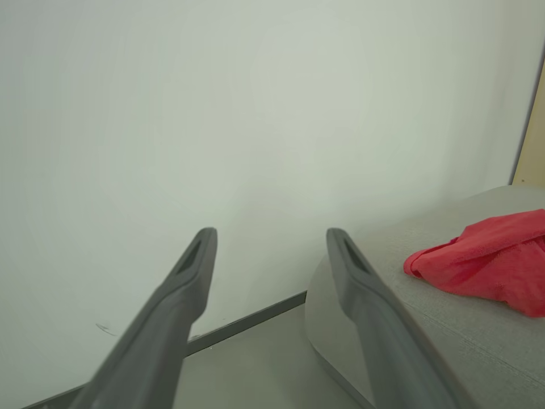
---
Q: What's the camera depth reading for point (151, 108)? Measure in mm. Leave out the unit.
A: 560
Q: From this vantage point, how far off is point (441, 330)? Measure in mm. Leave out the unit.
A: 407
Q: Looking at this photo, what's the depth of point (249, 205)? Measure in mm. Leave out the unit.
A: 755
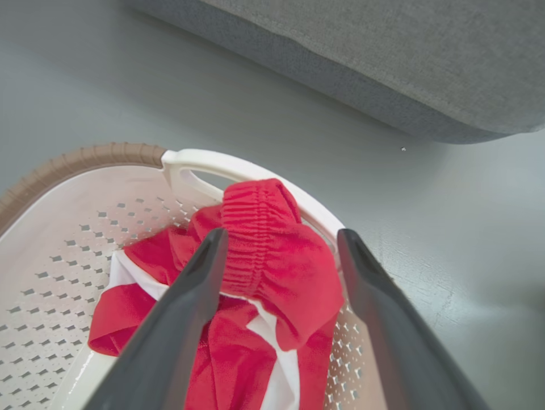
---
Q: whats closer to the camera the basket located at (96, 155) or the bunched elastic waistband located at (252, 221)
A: bunched elastic waistband
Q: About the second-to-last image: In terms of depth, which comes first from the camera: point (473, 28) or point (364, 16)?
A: point (364, 16)
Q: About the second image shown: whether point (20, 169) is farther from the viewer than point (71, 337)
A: yep
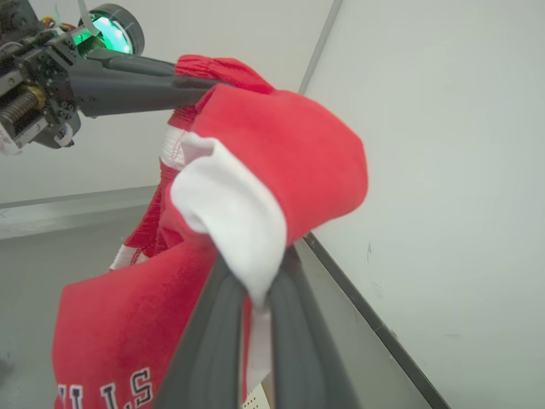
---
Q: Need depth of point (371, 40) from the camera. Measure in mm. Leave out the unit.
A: 723
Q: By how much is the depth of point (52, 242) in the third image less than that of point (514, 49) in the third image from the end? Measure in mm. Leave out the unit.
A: 626
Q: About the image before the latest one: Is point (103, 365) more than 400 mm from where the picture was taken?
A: nope
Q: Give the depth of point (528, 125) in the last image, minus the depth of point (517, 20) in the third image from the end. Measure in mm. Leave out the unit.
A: -705
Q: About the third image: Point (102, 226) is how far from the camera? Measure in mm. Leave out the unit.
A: 778
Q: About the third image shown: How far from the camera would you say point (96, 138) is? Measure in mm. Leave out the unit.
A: 689
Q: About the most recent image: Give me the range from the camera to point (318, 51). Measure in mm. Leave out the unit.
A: 844
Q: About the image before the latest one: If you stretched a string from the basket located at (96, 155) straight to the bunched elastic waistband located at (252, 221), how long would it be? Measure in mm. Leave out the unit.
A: 95
